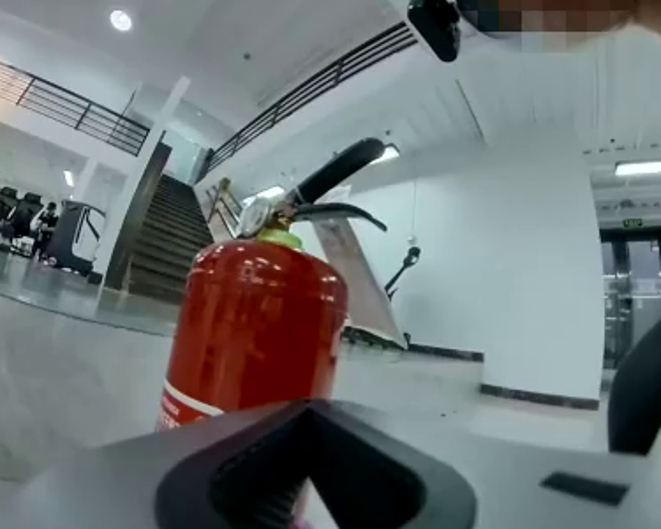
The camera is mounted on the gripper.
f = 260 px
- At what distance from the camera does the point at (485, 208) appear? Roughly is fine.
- 2.6m
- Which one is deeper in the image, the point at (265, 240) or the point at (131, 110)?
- the point at (131, 110)
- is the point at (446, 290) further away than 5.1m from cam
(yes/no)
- no
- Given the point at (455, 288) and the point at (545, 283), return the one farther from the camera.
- the point at (455, 288)
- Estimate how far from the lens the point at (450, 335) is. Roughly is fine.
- 2.5m
